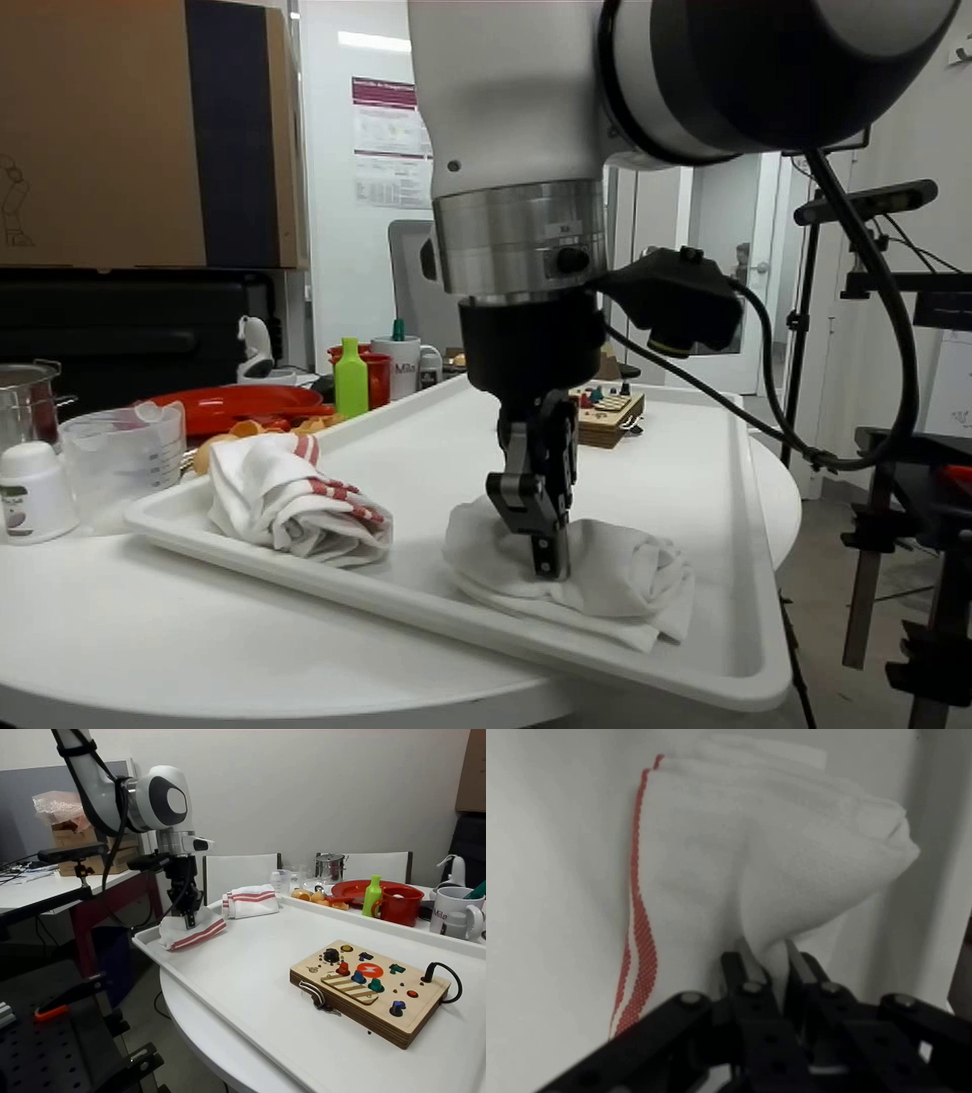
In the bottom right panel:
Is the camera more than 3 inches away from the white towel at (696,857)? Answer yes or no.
yes

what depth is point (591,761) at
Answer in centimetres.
around 18.2 centimetres

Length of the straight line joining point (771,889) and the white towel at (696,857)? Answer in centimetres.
around 3.3 centimetres

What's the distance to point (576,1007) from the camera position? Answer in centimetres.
around 20.7 centimetres

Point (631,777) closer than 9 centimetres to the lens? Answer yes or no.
no

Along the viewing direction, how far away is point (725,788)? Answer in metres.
around 0.164 metres

